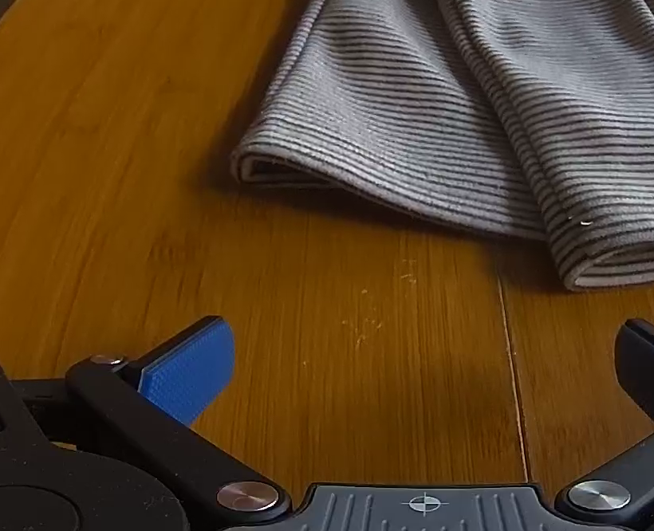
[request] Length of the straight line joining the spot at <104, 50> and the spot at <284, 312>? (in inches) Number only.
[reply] 7
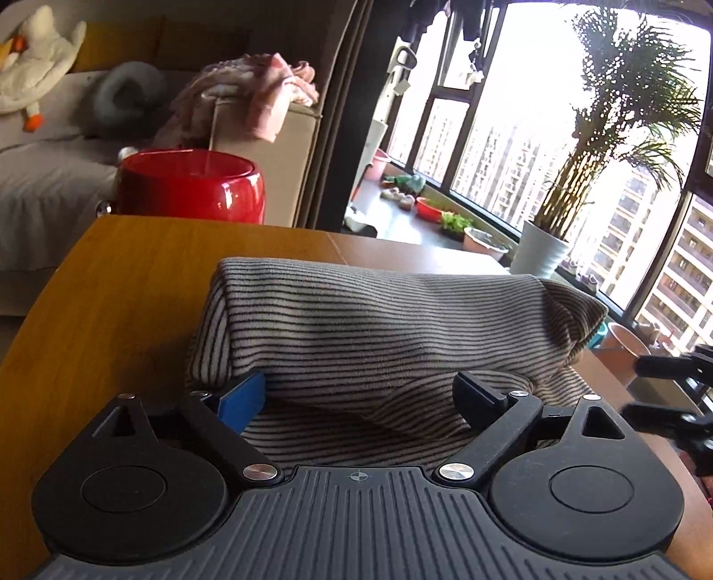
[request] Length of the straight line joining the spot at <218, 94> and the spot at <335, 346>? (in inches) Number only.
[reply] 27
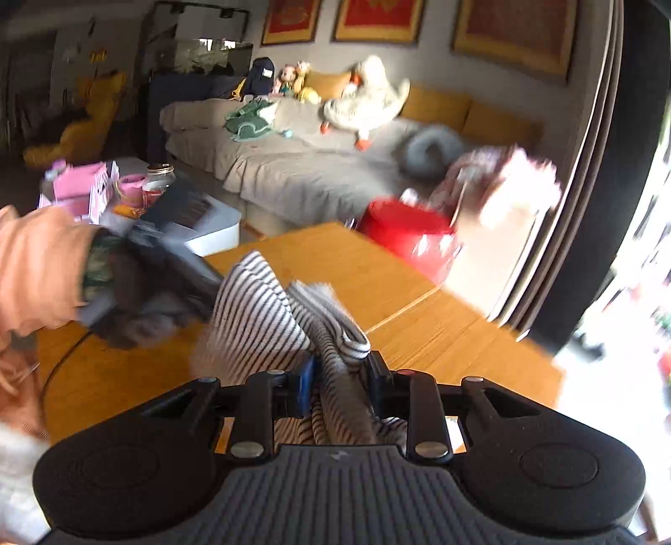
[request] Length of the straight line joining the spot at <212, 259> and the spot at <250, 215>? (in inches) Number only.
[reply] 45
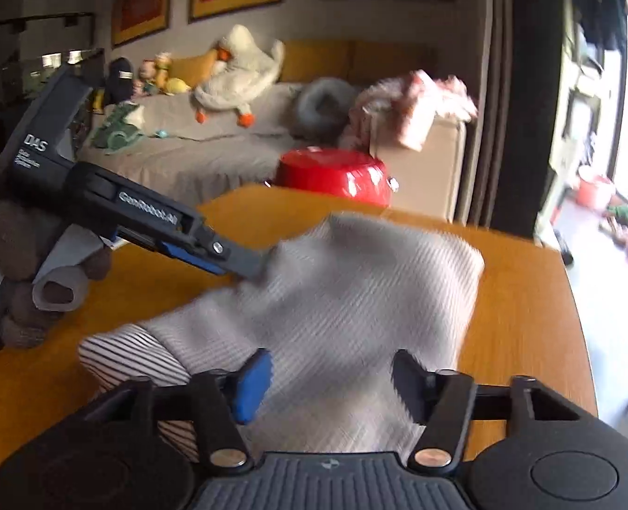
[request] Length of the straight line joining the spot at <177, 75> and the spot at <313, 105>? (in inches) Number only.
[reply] 44
